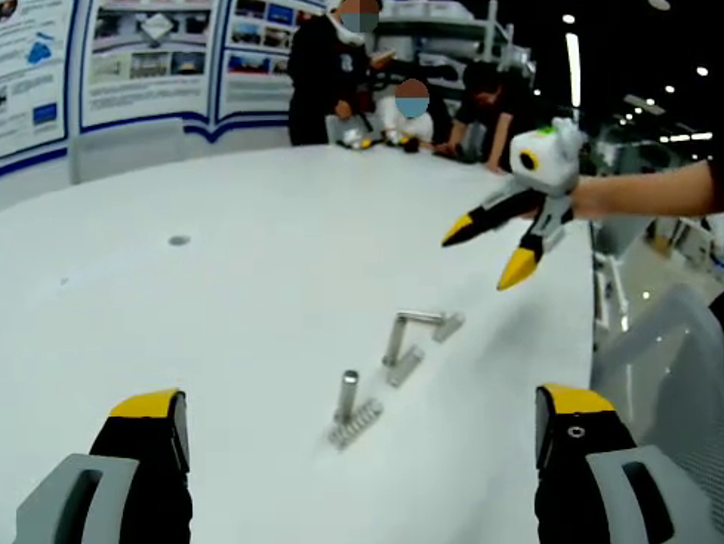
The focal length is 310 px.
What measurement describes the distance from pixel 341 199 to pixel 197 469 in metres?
0.63

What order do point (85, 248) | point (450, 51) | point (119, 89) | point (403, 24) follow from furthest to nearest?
1. point (450, 51)
2. point (403, 24)
3. point (119, 89)
4. point (85, 248)

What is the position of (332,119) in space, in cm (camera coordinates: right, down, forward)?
(-14.3, -74.1, 140.0)

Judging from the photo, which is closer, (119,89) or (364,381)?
(364,381)

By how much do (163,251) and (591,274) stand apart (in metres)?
0.81

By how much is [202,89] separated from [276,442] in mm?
2280

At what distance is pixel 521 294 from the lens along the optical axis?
1.484ft

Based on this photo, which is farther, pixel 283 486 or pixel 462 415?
pixel 462 415

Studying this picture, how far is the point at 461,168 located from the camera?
133.5cm

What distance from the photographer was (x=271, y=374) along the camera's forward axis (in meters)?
0.27

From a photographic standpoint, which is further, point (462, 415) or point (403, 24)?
point (403, 24)

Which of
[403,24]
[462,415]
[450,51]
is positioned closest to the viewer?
[462,415]

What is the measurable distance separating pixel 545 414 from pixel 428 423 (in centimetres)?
18.2

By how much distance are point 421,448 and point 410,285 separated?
24.8cm

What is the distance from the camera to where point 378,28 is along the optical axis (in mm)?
2396

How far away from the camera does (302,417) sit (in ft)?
0.79

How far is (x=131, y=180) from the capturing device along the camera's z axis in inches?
26.87

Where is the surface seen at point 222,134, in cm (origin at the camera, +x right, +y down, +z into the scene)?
(-104.8, -101.8, 202.9)

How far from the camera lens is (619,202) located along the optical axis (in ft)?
0.92

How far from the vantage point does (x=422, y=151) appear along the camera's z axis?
1.58 metres

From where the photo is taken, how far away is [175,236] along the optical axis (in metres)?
0.46

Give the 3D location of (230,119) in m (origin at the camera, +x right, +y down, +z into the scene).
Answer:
(-0.995, -1.132, 2.012)

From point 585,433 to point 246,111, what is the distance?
2.56 metres
